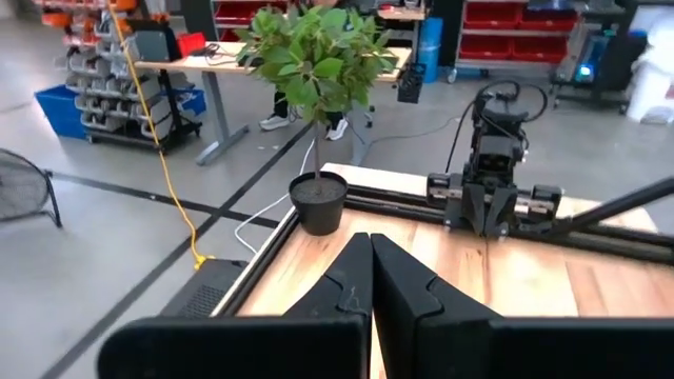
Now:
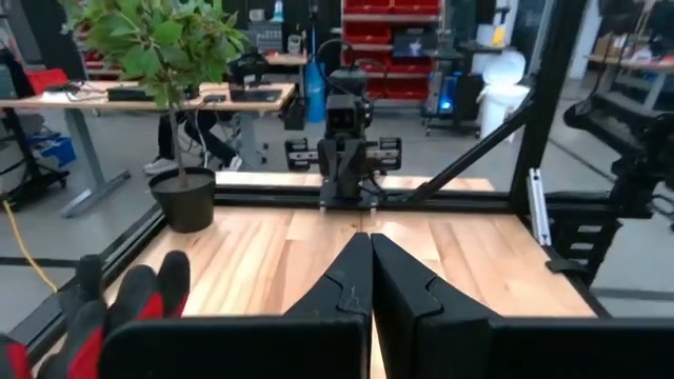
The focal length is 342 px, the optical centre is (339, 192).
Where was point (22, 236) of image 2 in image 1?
[170, 178]
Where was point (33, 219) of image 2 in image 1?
[176, 163]
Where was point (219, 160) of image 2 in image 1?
[327, 122]
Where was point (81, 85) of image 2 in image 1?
[217, 49]
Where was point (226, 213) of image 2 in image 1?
[351, 217]
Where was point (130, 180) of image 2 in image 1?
[248, 135]
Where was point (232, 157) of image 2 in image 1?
[339, 119]
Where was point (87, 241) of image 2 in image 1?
[215, 189]
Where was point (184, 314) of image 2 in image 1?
hidden
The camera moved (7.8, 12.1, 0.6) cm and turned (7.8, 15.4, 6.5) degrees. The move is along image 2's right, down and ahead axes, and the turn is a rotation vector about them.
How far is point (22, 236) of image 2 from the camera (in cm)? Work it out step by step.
Match in image 1: (170, 178)
Lens distortion: small
Corrected for the turn = (170, 178) rotated by (-7.8, -15.4, -6.5) degrees = (34, 256)
Disparity in y = 256 - 236 = 20 px
Pixels from centre = 256 - 192 = 64 px
Depth = (focal length · move down - pixels from centre · move ahead) / disparity = (342 · 12.1 - 64 · 0.6) / 20 = (4138.2 - 38.4) / 20 = 4099.8 / 20 = 205.0 cm
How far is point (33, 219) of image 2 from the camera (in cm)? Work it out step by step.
Match in image 1: (176, 163)
Lens distortion: small
Corrected for the turn = (176, 163) rotated by (-7.8, -15.4, -6.5) degrees = (43, 237)
Disparity in y = 237 - 219 = 18 px
Pixels from centre = 237 - 192 = 45 px
Depth = (focal length · move down - pixels from centre · move ahead) / disparity = (342 · 12.1 - 45 · 0.6) / 18 = (4138.2 - 27) / 18 = 4111.2 / 18 = 228.4 cm
